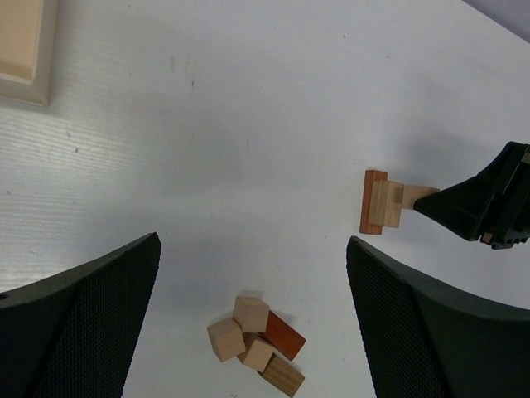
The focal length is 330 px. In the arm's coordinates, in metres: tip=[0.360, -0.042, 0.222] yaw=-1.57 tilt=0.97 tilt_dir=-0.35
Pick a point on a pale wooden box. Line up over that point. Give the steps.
Pale wooden box: at (26, 20)
Where the gripper would land: (169, 218)
Error right in the picture ≈ -0.125 m
Error up in the picture ≈ 0.174 m
Picture right, in the arm's axes = (cos(yaw), sin(yaw)) = (cos(-1.57), sin(-1.57)) = (0.001, -1.000)
Picture up, in the arm's axes = (-sin(yaw), cos(yaw)) = (1.000, 0.001)
Move = error right · picture right + error up · picture up = -0.125 · (0.001, -1.000) + 0.174 · (1.000, 0.001) = (0.174, 0.125) m
New position = tip + move = (0.360, -0.042) + (0.174, 0.125) = (0.534, 0.083) m
Length of the move = √(0.174² + 0.125²) = 0.214 m
Lined up before the move (within 0.02 m)? 0.214 ≥ 0.02, so no
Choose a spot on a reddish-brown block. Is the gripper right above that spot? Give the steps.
Reddish-brown block: at (280, 335)
Where the gripper would land: (169, 218)
Error right in the picture ≈ 0.126 m
Error up in the picture ≈ -0.139 m
Picture right, in the arm's axes = (cos(yaw), sin(yaw)) = (cos(-1.57), sin(-1.57)) = (0.001, -1.000)
Picture up, in the arm's axes = (-sin(yaw), cos(yaw)) = (1.000, 0.001)
Move = error right · picture right + error up · picture up = 0.126 · (0.001, -1.000) + (-0.139) · (1.000, 0.001) = (-0.139, -0.126) m
New position = tip + move = (0.360, -0.042) + (-0.139, -0.126) = (0.221, -0.168) m
Length of the move = √((-0.139)² + (-0.126)²) = 0.188 m
Lined up (within 0.02 m)? 0.188 ≥ 0.02, so no
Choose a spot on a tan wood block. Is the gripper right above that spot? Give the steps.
Tan wood block: at (257, 356)
Where the gripper would land: (169, 218)
Error right in the picture ≈ 0.094 m
Error up in the picture ≈ -0.156 m
Picture right, in the arm's axes = (cos(yaw), sin(yaw)) = (cos(-1.57), sin(-1.57)) = (0.001, -1.000)
Picture up, in the arm's axes = (-sin(yaw), cos(yaw)) = (1.000, 0.001)
Move = error right · picture right + error up · picture up = 0.094 · (0.001, -1.000) + (-0.156) · (1.000, 0.001) = (-0.156, -0.094) m
New position = tip + move = (0.360, -0.042) + (-0.156, -0.094) = (0.204, -0.136) m
Length of the move = √((-0.156)² + (-0.094)²) = 0.182 m
Lined up (within 0.02 m)? 0.182 ≥ 0.02, so no
